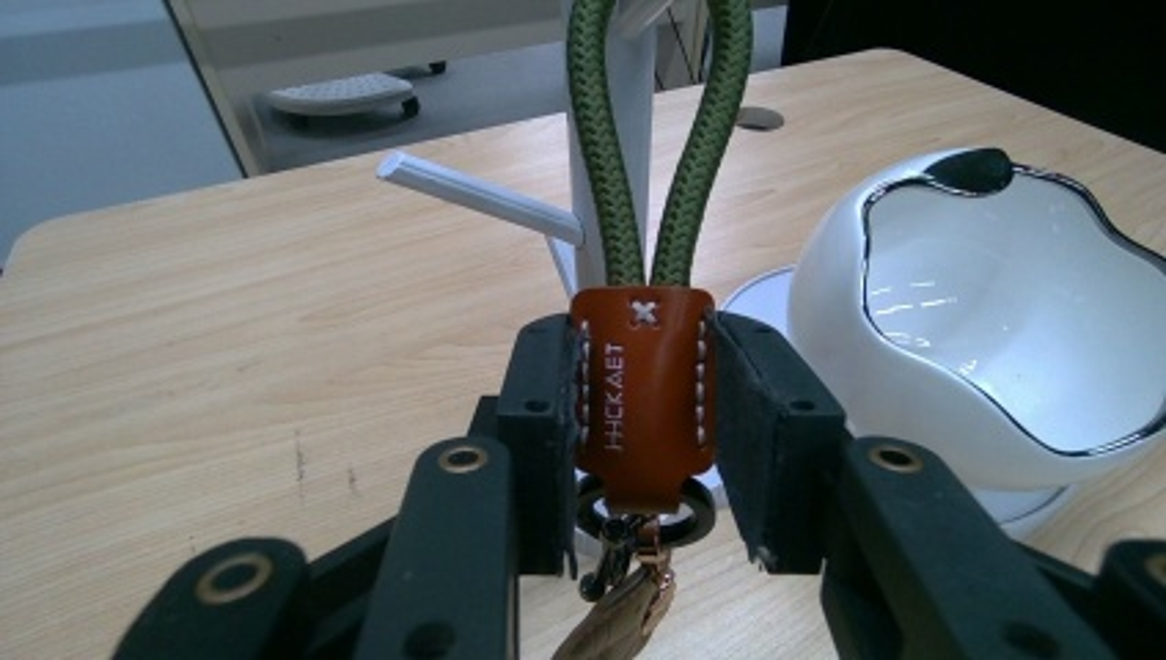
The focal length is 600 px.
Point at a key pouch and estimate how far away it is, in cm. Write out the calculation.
Location: (644, 411)
Endpoints: (643, 287), (643, 512)
Span in pixels = 512 - 287 = 225 px
Real span ≈ 3.6 cm
Depth = focal length · real span / span in pixels = 600 · 3.6 / 225 = 9.6 cm
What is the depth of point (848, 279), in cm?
20.5
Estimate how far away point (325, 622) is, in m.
0.06
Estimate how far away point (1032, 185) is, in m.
0.24
